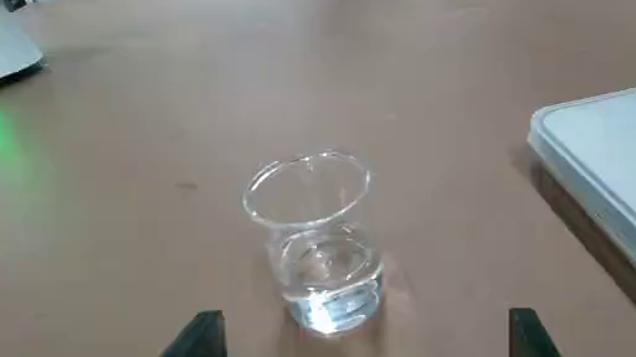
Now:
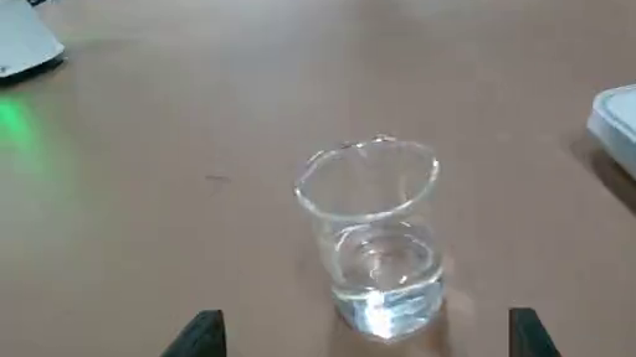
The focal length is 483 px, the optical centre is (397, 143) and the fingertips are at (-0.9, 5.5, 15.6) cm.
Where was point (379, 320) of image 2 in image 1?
[321, 318]
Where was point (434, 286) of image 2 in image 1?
[372, 286]
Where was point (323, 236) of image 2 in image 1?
[271, 243]
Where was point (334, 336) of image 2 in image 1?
[283, 335]
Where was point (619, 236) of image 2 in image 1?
[546, 242]
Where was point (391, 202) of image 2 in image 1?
[332, 210]
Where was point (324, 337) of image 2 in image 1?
[273, 336]
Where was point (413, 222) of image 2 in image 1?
[353, 228]
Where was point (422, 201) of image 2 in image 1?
[358, 209]
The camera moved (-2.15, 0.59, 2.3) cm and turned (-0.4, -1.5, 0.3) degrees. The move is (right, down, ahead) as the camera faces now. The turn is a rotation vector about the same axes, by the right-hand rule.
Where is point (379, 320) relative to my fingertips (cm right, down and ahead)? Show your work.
In image 1: (321, 318)
Lens distortion: small
Without the rotation = (321, 318) rotated by (0.4, 1.5, -0.3) degrees = (335, 314)
Shift in x = 335 - 379 = -44 px
Pixels from centre = 335 - 397 = -62 px
Depth = (focal length * move right - pixels from centre * move ahead) / shift = (483 * (-2.15) - (-62) * 2.3) / (-44) = (-1038.45 - (-142.6)) / (-44) = -895.85 / (-44) = 20.4 cm
Right of the camera = (x - centre x) * depth / focal length = (379 - 397) * 20.4 / 483 = -0.8 cm
Down from the camera = (y - centre y) * depth / focal length = (320 - 143) * 20.4 / 483 = 7.5 cm
From the fingertips = (right, down, depth) - fingertips = (-0.8, 7.5, 20.4) - (-0.9, 5.5, 15.6) = (0.1, 2.0, 4.8) cm
Would closing now pinch that exact spot? no
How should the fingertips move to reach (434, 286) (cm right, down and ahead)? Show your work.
In image 1: (372, 286)
Lens distortion: small
Without the rotation = (372, 286) rotated by (0.4, 1.5, -0.3) degrees = (385, 282)
Shift in x = 385 - 434 = -49 px
Pixels from centre = 385 - 397 = -12 px
Depth = (focal length * move right - pixels from centre * move ahead) / shift = (483 * (-2.15) - (-12) * 2.3) / (-49) = (-1038.45 - (-27.6)) / (-49) = -1010.85 / (-49) = 20.6 cm
Right of the camera = (x - centre x) * depth / focal length = (434 - 397) * 20.6 / 483 = 1.6 cm
Down from the camera = (y - centre y) * depth / focal length = (286 - 143) * 20.6 / 483 = 6.1 cm
From the fingertips = (right, down, depth) - fingertips = (1.6, 6.1, 20.6) - (-0.9, 5.5, 15.6) = (2.5, 0.6, 5.0) cm
Would closing now pinch that exact spot? no
